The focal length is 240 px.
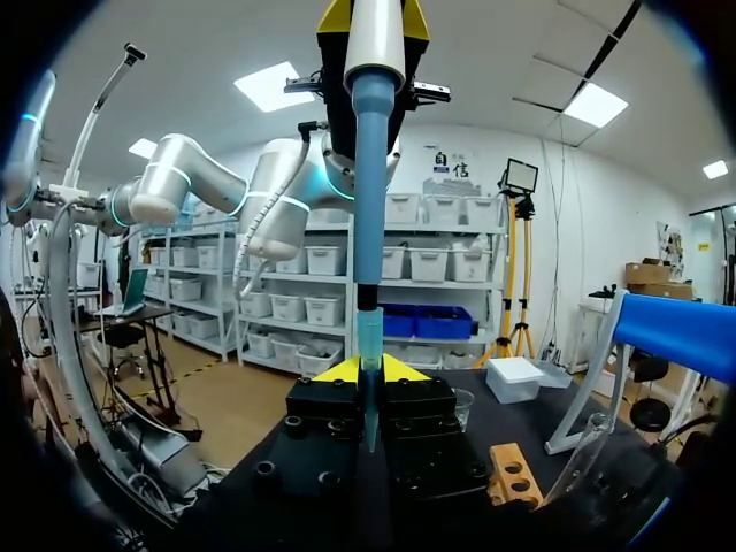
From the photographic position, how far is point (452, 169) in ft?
7.343

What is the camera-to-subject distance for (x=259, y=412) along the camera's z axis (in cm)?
136.3

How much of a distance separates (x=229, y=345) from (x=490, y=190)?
10.430ft

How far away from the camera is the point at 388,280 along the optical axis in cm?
177.6

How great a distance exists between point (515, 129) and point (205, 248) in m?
3.653

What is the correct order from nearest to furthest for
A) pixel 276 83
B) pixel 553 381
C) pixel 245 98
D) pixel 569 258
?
pixel 553 381 < pixel 276 83 < pixel 245 98 < pixel 569 258

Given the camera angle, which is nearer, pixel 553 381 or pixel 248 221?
pixel 248 221

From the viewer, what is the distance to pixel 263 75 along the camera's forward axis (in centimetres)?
140.3

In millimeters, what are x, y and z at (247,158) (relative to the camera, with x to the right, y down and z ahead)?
(-1670, -1473, 2688)

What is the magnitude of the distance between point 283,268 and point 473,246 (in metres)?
1.555

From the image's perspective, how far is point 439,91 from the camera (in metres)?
0.157

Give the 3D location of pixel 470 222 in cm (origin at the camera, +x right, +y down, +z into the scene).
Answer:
(74.5, -35.0, 172.1)

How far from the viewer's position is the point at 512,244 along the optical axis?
1.528 metres

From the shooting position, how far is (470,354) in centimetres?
201.1

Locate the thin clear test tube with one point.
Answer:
(369,420)

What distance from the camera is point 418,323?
5.579 ft

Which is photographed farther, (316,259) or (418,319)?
(316,259)

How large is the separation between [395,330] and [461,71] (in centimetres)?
217.0
